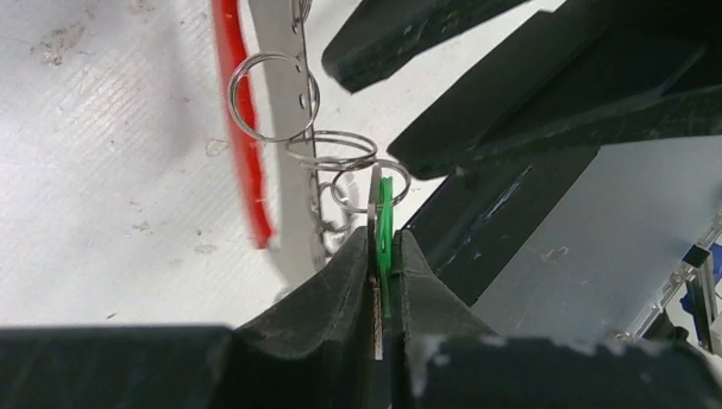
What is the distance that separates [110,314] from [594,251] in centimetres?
47.5

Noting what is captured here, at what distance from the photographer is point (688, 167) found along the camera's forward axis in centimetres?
60.1

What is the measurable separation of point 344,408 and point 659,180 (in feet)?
1.994

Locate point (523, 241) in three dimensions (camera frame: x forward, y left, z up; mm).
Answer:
(459, -148, -34)

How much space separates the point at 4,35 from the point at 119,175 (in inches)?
2.83

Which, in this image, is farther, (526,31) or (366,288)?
(526,31)

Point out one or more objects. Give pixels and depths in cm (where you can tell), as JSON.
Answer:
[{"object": "red band", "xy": [240, 126]}, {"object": "keyring", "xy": [282, 67]}, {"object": "green-headed key", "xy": [384, 227], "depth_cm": 12.6}]

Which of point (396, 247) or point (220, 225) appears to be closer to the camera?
point (396, 247)

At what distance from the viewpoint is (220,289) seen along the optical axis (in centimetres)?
30.6

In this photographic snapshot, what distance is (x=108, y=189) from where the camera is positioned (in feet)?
0.810

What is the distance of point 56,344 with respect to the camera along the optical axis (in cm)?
3.5

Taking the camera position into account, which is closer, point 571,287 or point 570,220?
point 570,220

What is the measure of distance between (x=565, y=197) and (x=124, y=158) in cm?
37.5

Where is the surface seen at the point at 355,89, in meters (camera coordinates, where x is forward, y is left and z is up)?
(0.118, 0.001, 0.027)

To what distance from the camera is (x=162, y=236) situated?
0.891 ft

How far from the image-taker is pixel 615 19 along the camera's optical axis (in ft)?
0.403

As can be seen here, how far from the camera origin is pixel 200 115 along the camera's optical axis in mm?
254

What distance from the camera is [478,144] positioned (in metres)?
0.124
